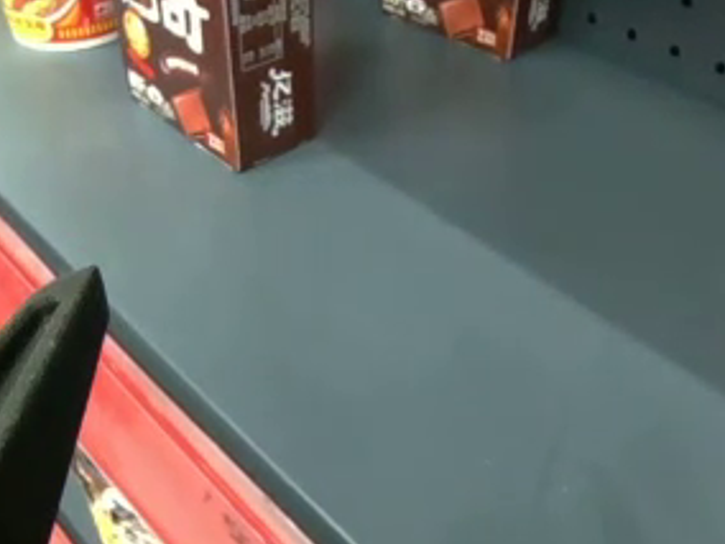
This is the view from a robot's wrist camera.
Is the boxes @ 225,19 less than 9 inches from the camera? No
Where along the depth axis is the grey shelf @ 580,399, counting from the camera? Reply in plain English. Along the camera's viewing axis, the grey shelf @ 580,399 is 10.7 inches out.
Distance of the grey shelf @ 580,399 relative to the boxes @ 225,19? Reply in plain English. The distance from the boxes @ 225,19 to the grey shelf @ 580,399 is 7.8 inches.
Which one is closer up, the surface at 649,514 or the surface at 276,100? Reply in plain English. Of the surface at 649,514 and the surface at 276,100, the one in front from the camera's view is the surface at 649,514.
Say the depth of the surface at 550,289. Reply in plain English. In camera coordinates, the surface at 550,289 has a depth of 12.3 inches.
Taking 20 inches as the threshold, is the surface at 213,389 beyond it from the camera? No
